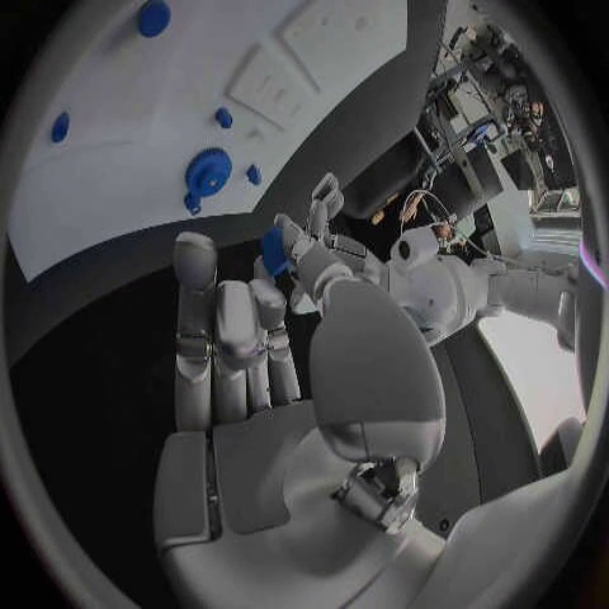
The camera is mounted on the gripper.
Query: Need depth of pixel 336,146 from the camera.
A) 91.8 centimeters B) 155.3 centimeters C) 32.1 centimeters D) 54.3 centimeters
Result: C) 32.1 centimeters
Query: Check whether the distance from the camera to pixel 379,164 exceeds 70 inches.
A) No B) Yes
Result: A) No
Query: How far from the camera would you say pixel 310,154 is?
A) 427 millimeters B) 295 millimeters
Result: B) 295 millimeters
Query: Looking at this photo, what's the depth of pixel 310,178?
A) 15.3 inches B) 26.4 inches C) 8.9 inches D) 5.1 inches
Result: A) 15.3 inches
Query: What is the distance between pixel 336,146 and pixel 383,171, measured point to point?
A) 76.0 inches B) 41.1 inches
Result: B) 41.1 inches
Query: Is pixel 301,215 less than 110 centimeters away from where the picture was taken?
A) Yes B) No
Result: A) Yes
